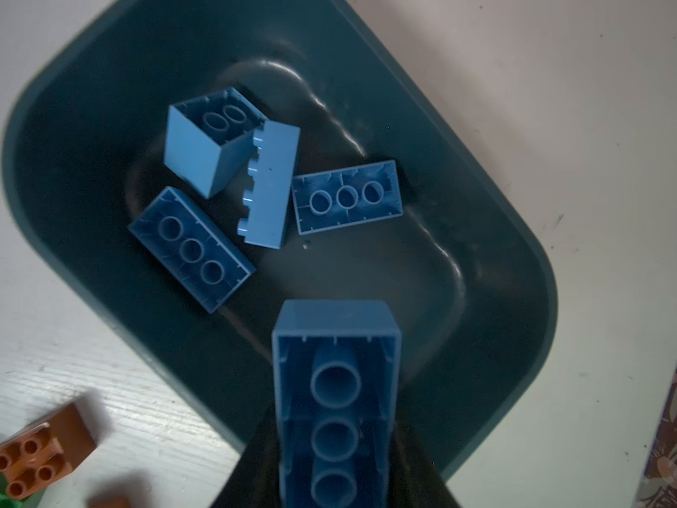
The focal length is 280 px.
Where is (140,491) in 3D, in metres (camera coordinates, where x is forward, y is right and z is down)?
(0.185, -0.129, 0.144)

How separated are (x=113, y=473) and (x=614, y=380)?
1.194 feet

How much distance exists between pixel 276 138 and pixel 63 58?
9.0cm

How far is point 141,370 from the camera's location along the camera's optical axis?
18.2 centimetres

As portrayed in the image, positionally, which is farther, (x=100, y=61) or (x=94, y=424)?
(x=94, y=424)

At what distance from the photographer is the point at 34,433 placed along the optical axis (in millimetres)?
158

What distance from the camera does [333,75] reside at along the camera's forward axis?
16.1cm

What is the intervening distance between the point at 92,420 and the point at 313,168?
0.677 ft

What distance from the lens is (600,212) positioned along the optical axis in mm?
219

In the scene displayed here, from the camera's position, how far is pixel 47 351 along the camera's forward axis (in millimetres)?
175

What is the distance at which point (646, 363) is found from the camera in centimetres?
23.0

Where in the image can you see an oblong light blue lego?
(336, 386)

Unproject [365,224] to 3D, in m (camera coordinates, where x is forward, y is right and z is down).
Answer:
(0.194, 0.018, -0.019)

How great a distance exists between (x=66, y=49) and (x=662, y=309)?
0.40m

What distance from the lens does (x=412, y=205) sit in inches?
7.56

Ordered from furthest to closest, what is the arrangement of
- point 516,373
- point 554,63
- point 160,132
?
point 554,63, point 160,132, point 516,373

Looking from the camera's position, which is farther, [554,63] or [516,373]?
[554,63]

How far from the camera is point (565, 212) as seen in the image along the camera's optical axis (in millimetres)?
216
